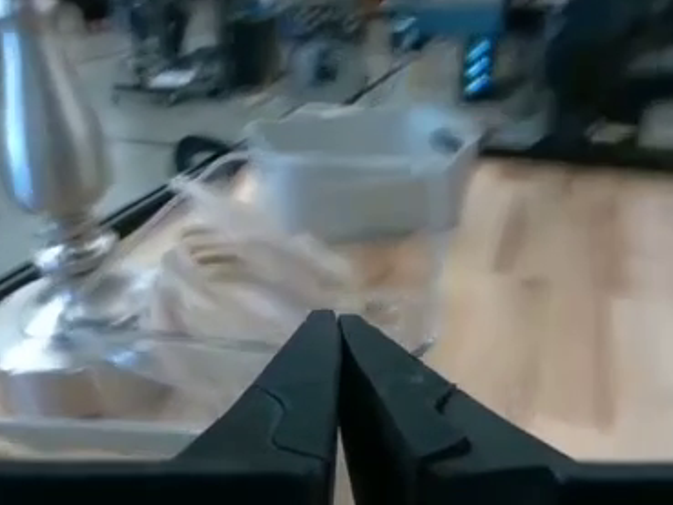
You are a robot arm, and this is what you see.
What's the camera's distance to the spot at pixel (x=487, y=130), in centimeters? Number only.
78
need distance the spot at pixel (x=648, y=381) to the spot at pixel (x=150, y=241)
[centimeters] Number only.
43
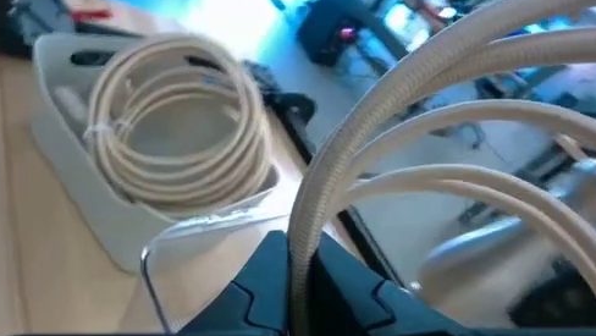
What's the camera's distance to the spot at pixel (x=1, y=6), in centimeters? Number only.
34
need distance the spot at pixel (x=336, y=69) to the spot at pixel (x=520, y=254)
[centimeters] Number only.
364
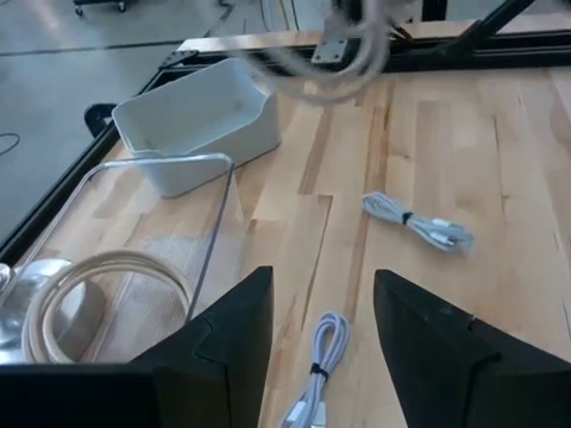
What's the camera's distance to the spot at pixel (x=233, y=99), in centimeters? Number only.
62
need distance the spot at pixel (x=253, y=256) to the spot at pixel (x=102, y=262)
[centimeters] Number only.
15
